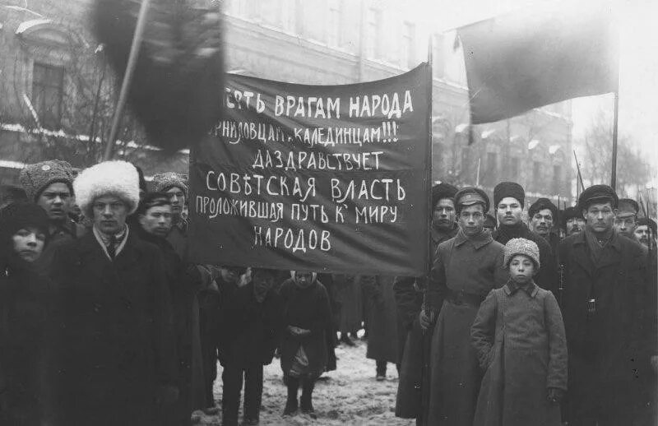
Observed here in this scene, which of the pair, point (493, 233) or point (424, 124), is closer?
point (424, 124)

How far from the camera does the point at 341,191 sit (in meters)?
4.86

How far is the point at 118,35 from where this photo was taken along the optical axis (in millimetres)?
9227

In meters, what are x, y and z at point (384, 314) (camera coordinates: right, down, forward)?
(0.65, 1.18, 8.49)

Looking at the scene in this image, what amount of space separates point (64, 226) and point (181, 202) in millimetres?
1100

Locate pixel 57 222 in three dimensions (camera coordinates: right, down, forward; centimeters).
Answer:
(-182, 6, 489)

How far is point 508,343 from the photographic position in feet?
15.3

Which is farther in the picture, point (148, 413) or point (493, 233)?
point (493, 233)

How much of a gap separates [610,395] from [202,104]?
12.2 ft

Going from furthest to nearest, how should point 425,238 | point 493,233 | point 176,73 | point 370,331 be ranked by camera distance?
point 370,331 → point 176,73 → point 493,233 → point 425,238

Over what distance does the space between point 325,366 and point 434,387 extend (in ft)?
5.99

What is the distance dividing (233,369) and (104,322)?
245 cm

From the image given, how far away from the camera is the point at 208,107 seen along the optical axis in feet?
17.6

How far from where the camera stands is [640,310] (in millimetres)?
5301

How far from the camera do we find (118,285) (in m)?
3.64

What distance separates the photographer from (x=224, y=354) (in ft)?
19.7

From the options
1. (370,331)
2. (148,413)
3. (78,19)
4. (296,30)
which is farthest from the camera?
(296,30)

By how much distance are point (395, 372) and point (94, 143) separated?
19.7ft

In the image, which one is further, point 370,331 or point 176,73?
point 370,331

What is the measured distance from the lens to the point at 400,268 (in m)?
4.66

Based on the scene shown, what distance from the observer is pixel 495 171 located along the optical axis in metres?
26.2

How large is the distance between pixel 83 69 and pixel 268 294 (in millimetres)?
7577

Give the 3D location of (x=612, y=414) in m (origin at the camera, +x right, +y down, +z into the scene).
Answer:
(2.08, 1.47, 5.35)
